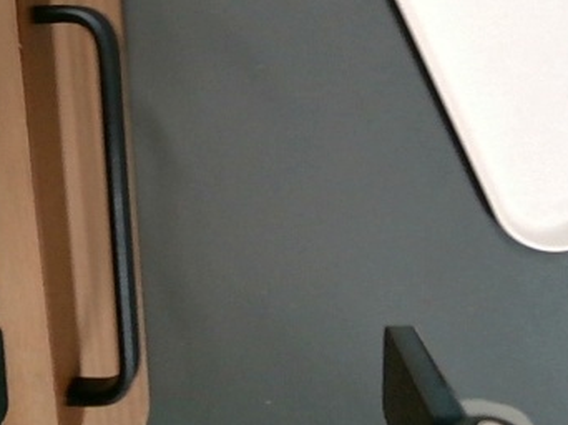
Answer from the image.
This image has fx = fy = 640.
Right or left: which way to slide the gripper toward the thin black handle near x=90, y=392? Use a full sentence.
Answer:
The side of the gripper that the thin black handle near x=90, y=392 is on is the left.
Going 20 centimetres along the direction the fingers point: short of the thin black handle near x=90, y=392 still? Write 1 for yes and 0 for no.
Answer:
0
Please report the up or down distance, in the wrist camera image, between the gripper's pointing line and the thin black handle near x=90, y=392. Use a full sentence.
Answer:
On the wrist cam picture, the thin black handle near x=90, y=392 is away from where the fingers aim, vertically, by 8 centimetres down.
